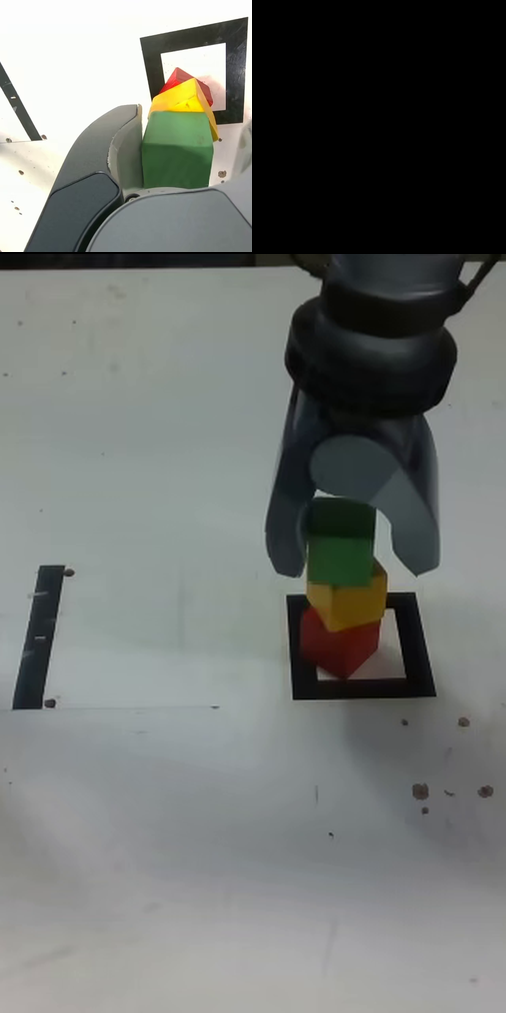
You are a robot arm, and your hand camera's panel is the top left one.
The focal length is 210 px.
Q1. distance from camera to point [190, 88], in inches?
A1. ~5.9 in

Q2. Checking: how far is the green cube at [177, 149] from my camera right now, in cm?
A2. ~11.0 cm

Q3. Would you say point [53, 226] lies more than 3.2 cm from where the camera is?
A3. Yes

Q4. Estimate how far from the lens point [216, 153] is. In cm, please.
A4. ~24.7 cm

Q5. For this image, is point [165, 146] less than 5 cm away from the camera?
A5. No

